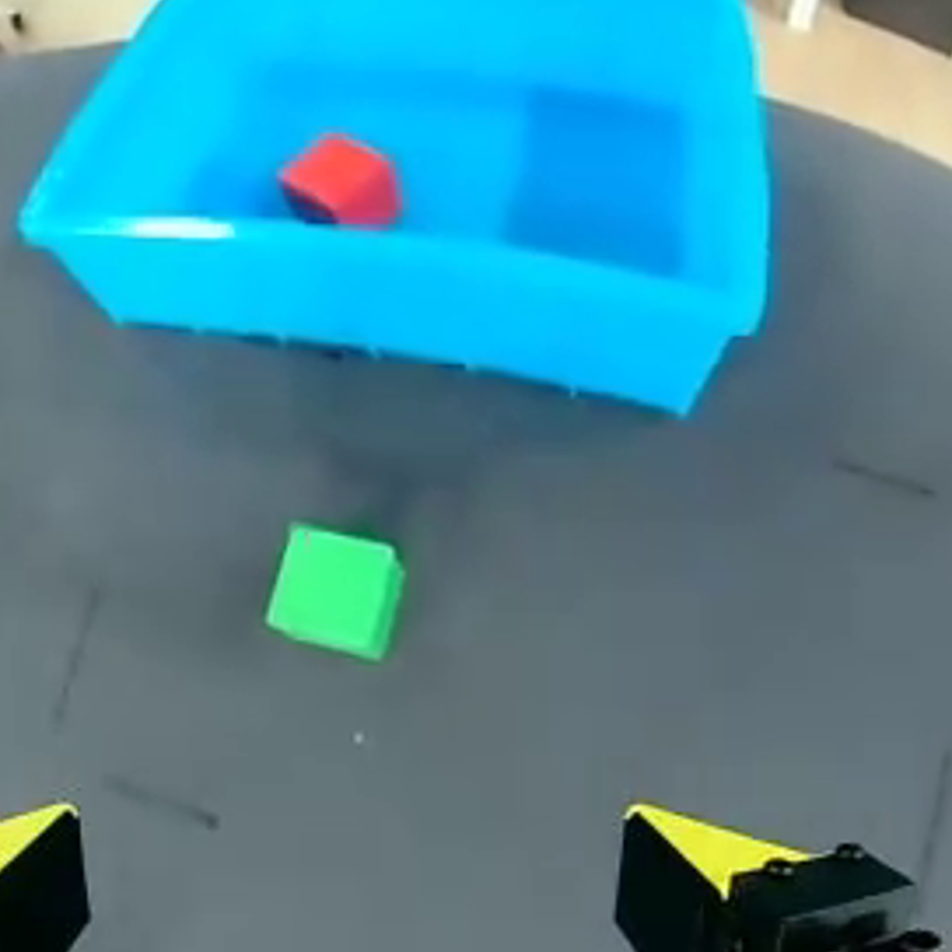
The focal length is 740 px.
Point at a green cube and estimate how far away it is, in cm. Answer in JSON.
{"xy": [334, 596], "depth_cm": 20.4}
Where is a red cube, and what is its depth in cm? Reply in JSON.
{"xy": [334, 183], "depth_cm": 23.4}
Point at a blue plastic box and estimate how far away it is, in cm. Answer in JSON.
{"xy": [561, 96], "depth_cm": 26.6}
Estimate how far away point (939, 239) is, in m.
0.230
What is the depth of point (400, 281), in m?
0.197
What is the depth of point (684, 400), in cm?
22.0
